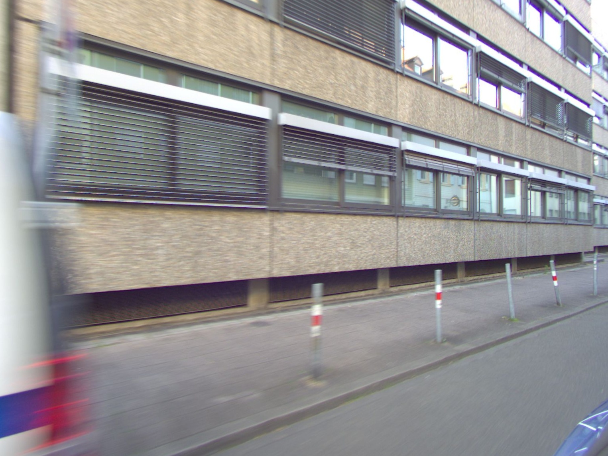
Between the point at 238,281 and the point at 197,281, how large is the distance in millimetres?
1028

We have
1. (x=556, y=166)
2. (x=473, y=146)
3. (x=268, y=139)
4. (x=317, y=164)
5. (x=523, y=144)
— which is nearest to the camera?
(x=268, y=139)

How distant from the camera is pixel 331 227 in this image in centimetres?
745

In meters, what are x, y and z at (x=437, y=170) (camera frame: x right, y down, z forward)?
(3.25, -1.35, 10.00)

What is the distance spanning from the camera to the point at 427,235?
31.3 ft

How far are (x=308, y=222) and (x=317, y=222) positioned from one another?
18 cm

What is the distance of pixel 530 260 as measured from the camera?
14223mm

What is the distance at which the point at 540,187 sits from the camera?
566 inches

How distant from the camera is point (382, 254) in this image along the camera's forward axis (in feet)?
27.6

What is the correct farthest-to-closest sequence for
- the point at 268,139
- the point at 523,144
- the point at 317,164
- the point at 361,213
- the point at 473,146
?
the point at 523,144
the point at 473,146
the point at 361,213
the point at 317,164
the point at 268,139

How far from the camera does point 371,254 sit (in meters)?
8.19

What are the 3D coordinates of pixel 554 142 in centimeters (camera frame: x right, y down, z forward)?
(888, -292, 1481)

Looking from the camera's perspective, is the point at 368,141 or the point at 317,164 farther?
the point at 368,141

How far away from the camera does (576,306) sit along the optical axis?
8245 millimetres

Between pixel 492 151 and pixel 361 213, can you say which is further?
pixel 492 151

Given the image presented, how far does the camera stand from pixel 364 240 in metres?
8.06

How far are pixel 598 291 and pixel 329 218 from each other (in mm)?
7255

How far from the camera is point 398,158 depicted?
880 cm

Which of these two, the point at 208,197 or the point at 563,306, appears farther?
the point at 563,306

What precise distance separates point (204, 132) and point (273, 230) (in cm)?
188

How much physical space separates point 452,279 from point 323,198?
5.40m

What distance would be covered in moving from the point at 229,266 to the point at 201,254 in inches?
20.1

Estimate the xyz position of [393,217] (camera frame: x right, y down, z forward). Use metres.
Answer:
(1.90, -0.21, 8.68)
